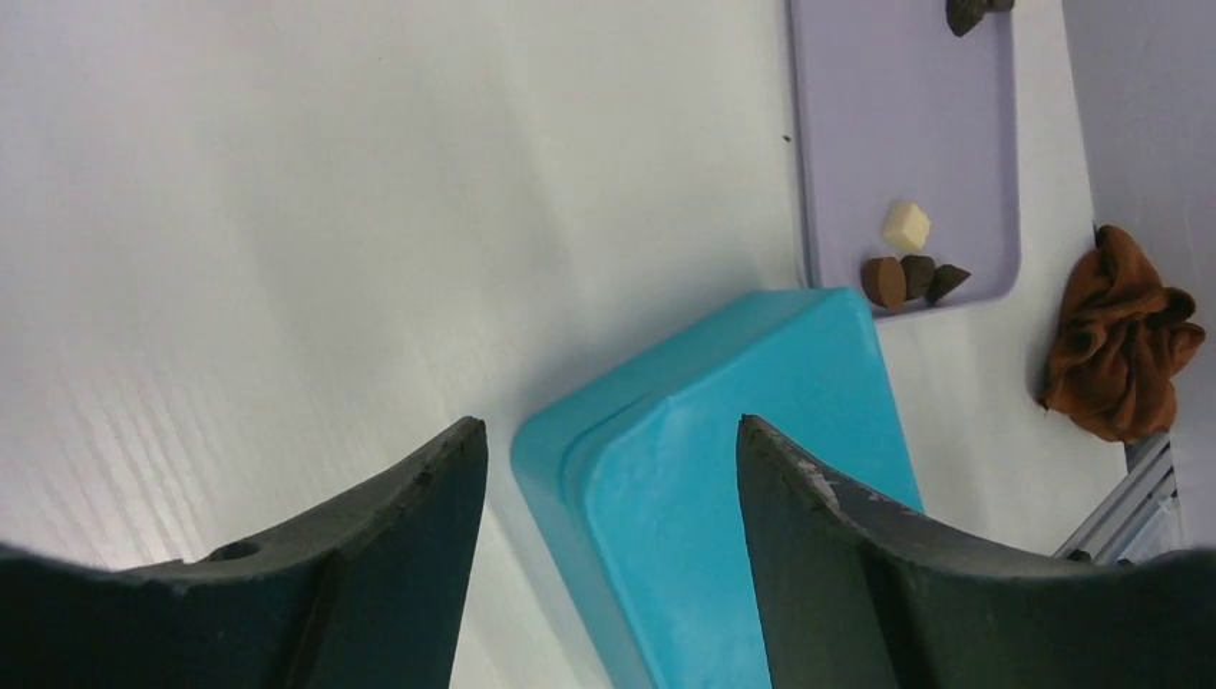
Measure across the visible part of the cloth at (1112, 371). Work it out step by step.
Physical span ≈ 14.6 cm
Opposite edges: (1091, 431), (1152, 267)
Apparent span = √((1152 - 1091)² + (431 - 267)²) = 175 px
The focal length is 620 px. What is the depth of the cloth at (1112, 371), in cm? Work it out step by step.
Depth = focal length × physical span / apparent span = 620 × 14.6 / 175 = 51.7 cm
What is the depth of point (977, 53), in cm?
44.6
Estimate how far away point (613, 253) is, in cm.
30.6
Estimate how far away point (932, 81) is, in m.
0.42
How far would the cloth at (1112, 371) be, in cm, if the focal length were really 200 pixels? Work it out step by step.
Depth = focal length × physical span / apparent span = 200 × 14.6 / 175 = 16.7 cm
